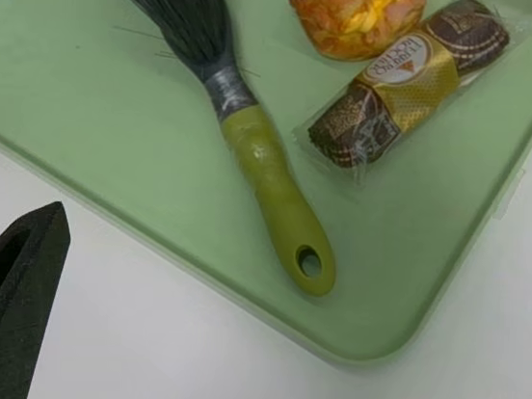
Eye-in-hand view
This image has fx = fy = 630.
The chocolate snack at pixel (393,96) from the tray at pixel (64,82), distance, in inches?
Looks like 8.9 in.
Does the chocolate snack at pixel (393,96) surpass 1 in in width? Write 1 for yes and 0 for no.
1
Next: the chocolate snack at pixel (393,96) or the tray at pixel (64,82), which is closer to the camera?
The chocolate snack is nearer the lens.
